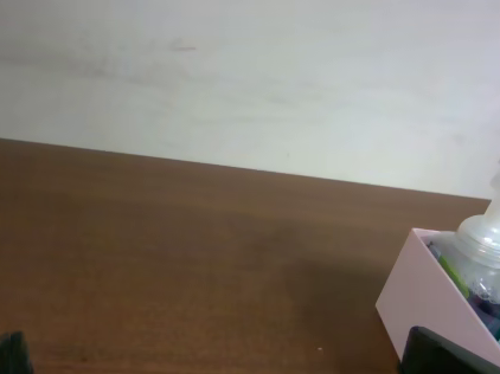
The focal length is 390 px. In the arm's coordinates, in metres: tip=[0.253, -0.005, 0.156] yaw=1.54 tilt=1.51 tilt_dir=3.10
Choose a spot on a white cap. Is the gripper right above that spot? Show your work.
White cap: pixel (492, 242)
Spot straight below the gripper: below the picture
Gap right in the picture: about 0.197 m
Gap up in the picture: about 0.154 m
Picture right, in the arm's axes = (cos(yaw), sin(yaw)) = (cos(1.54), sin(1.54)) = (0.031, 1.000)
Picture up, in the arm's axes = (-sin(yaw), cos(yaw)) = (-1.000, 0.031)
Move = gap right * picture right + gap up * picture up = 0.197 * (0.031, 1.000) + 0.154 * (-1.000, 0.031) = (-0.148, 0.202) m
Target = tip + move = (0.253, -0.005) + (-0.148, 0.202) = (0.105, 0.197) m
Distance to move = sqrt((-0.148)^2 + 0.202^2) = 0.250 m
Lined up (within 0.02 m)? 0.250 >= 0.02, so no
